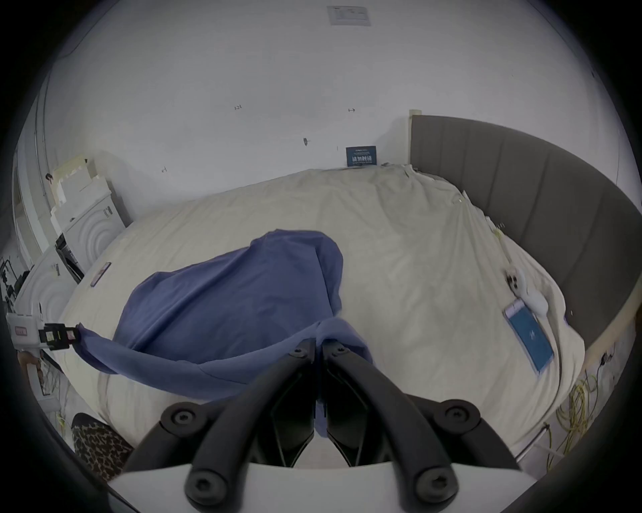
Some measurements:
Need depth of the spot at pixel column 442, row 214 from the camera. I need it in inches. approx. 18 inches
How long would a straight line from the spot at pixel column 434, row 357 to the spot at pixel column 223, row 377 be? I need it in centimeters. approx. 30 centimeters
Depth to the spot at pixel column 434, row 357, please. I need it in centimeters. approx. 22 centimeters
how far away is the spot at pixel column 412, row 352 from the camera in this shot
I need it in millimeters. approx. 238 millimeters
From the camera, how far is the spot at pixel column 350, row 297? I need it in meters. approx. 0.33 meters
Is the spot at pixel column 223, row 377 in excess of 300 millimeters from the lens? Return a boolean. false
